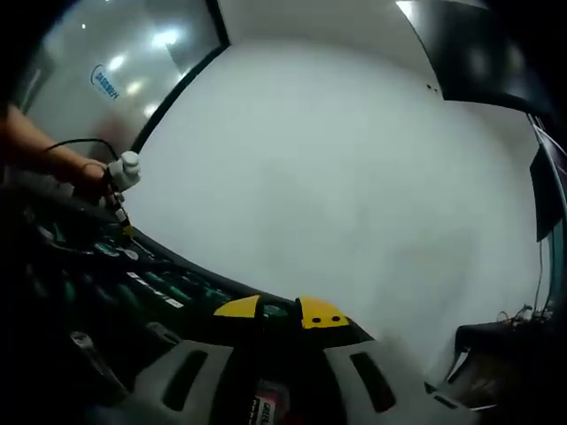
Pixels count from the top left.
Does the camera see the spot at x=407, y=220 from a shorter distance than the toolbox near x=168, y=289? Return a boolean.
false

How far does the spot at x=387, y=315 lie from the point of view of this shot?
about 0.541 meters

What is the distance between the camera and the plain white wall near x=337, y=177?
about 0.696 meters

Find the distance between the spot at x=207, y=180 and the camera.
about 0.732 meters

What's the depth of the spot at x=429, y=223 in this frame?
about 0.613 meters

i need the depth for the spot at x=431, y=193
about 0.646 meters

